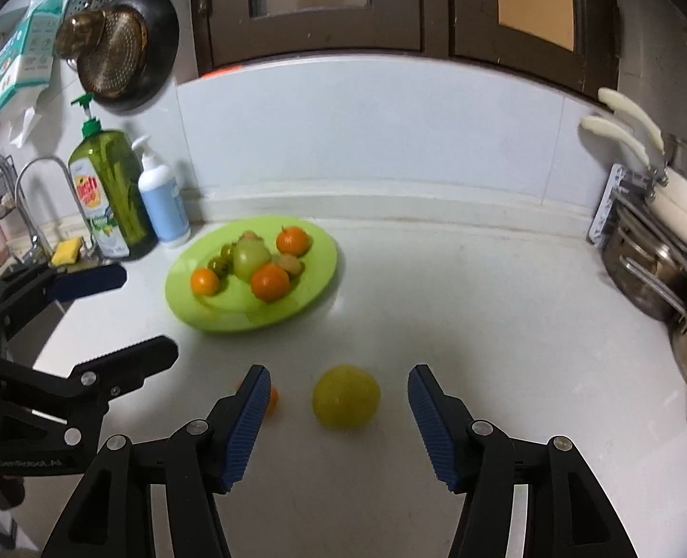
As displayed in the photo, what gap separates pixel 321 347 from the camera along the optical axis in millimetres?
277

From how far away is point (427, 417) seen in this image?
89 mm

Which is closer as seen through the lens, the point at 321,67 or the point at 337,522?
the point at 337,522

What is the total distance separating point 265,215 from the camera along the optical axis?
46.4 centimetres

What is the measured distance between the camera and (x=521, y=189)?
1.323 ft

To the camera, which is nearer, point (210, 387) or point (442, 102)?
point (210, 387)

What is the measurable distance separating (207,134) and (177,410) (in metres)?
0.390

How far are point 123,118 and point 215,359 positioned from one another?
45.6 centimetres

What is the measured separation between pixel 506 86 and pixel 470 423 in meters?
0.433

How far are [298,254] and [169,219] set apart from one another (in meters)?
0.222

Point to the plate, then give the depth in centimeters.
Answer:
[303, 287], 32.0 centimeters

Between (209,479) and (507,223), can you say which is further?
(507,223)

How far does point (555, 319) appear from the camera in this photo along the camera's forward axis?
11.33 inches

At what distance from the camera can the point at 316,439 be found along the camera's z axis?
206 millimetres

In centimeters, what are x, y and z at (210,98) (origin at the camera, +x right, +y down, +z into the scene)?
(-19.7, -27.3, 34.7)

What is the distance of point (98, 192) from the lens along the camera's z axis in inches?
12.22

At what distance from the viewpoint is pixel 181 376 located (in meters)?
0.248

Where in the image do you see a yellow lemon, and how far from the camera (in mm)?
(346, 402), 190 mm

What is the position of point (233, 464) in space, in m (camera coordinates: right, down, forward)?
(-0.031, 0.052, 0.067)
